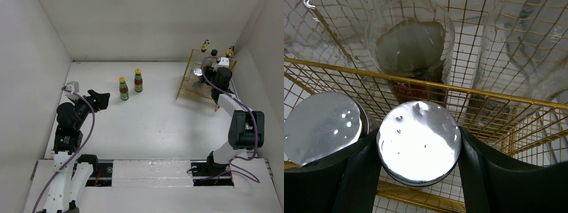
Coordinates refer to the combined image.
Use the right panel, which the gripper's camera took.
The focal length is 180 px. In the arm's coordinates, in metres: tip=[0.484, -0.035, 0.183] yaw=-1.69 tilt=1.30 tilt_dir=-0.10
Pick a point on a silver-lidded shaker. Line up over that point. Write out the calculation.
Silver-lidded shaker: pixel (418, 142)
Going straight down, the gripper lands at: (420, 130)
Error right in the picture ≈ 0.003 m
Error up in the picture ≈ -0.018 m
Picture right, in the arm's axes = (cos(yaw), sin(yaw)) = (cos(-1.69), sin(-1.69)) = (-0.119, -0.993)
Picture up, in the arm's axes = (-sin(yaw), cos(yaw)) = (0.993, -0.119)
Move = error right × picture right + error up × picture up = 0.003 × (-0.119, -0.993) + (-0.018) × (0.993, -0.119) = (-0.018, -0.001) m
New position = tip + move = (0.484, -0.035) + (-0.018, -0.001) = (0.466, -0.036) m
Length of the move = √((-0.018)² + (-0.001)²) = 0.018 m
Lined up before the move (within 0.02 m)? 0.018 < 0.02, so yes
